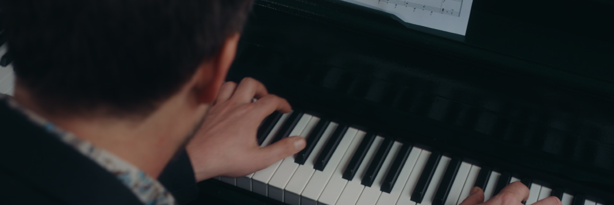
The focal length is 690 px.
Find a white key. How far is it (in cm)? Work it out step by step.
Position in the image: (288, 165)
Endpoints: (271, 197), (313, 116)
Span in pixels = sqrt((313 - 271)^2 + (197 - 116)^2) = 91 px
Physical span ≈ 13.3 cm
Depth = focal length * physical span / span in pixels = 690 * 13.3 / 91 = 100.8 cm
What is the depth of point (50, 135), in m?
0.660
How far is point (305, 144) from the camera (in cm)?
103.4
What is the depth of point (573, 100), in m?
0.916
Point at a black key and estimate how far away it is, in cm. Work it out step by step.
Position in the image: (377, 162)
Endpoints: (364, 185), (390, 137)
Span in pixels = sqrt((390 - 364)^2 + (185 - 137)^2) = 55 px
Physical span ≈ 8.1 cm
Depth = focal length * physical span / span in pixels = 690 * 8.1 / 55 = 101.6 cm
